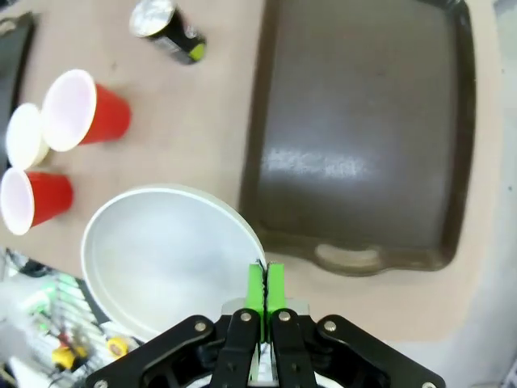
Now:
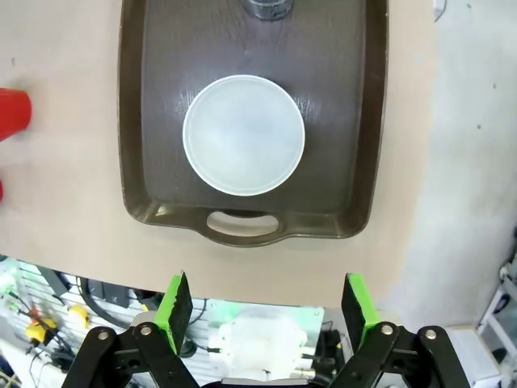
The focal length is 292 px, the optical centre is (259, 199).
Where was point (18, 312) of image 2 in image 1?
[47, 333]
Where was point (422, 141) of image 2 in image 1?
[494, 188]
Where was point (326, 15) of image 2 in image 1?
[427, 77]
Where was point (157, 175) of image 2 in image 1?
[270, 203]
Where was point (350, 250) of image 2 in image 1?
[435, 285]
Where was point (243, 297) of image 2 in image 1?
hidden
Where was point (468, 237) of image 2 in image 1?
[497, 298]
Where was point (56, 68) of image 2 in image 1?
[170, 84]
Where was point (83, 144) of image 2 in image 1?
[191, 163]
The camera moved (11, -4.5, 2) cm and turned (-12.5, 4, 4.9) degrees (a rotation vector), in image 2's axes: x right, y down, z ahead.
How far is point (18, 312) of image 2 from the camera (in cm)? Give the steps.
Same point in image 1: (47, 333)
Lens distortion: too large to triangulate
Depth: about 60.5 cm
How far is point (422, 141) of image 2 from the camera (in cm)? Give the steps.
Same point in image 1: (494, 188)
Lens distortion: too large to triangulate
Depth: about 30.5 cm
